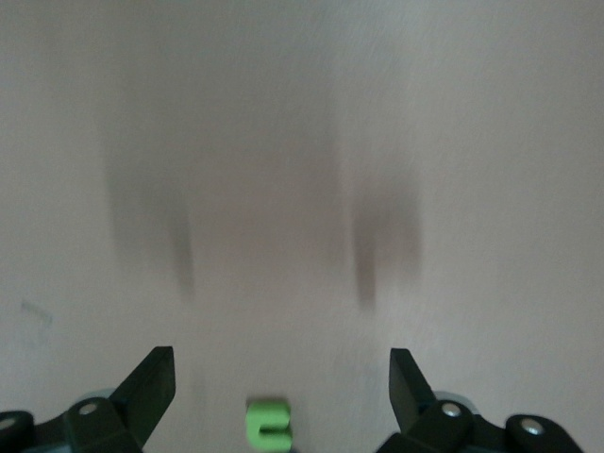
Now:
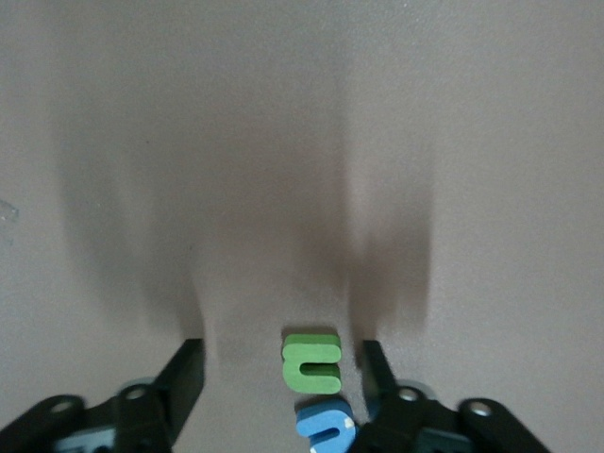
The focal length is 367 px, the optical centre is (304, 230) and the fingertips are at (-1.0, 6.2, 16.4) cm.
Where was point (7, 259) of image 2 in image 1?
[42, 351]
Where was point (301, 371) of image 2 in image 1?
[260, 434]
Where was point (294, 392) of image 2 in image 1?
[258, 448]
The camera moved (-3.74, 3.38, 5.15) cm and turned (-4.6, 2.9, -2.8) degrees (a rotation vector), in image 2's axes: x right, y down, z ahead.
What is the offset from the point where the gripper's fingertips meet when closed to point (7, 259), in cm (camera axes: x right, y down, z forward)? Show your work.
In image 1: (42, 351)
Lens distortion: small
Corrected for the turn = (42, 351) rotated by (4.6, -2.9, 2.8) degrees = (14, 310)
Shift in y = 310 - 259 = 51 px
Pixels from centre = 310 - 230 = 80 px
Depth = (focal length · move down - pixels from centre · move ahead) / shift = (367 · 3.38 - 80 · 5.15) / 51 = (1240.46 - 412) / 51 = 828.46 / 51 = 16.2 cm
Right of the camera ≈ -13.3 cm
Down from the camera ≈ 1.3 cm
Offset = (right, down, depth) - fingertips = (-13.3, 1.3, 16.2) - (-1.0, 6.2, 16.4) = (-12.3, -4.9, -0.2) cm
Between the fingers? no
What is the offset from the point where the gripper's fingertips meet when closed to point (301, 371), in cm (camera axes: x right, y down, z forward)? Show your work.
In image 1: (260, 434)
Lens distortion: small
Corrected for the turn = (260, 434) rotated by (4.6, -2.9, 2.8) degrees = (234, 396)
Shift in x = 234 - 301 = -67 px
Pixels from centre = 234 - 304 = -70 px
Depth = (focal length · move right - pixels from centre · move ahead) / shift = (367 · (-3.74) - (-70) · 5.15) / (-67) = (-1372.58 - (-360.5)) / (-67) = -1012.08 / (-67) = 15.1 cm
Right of the camera = (x - centre x) · depth / focal length = (301 - 304) · 15.1 / 367 = -0.1 cm
Down from the camera = (y - centre y) · depth / focal length = (371 - 230) · 15.1 / 367 = 5.8 cm
Offset = (right, down, depth) - fingertips = (-0.1, 5.8, 15.1) - (-1.0, 6.2, 16.4) = (0.9, -0.4, -1.3) cm
Between the fingers? yes
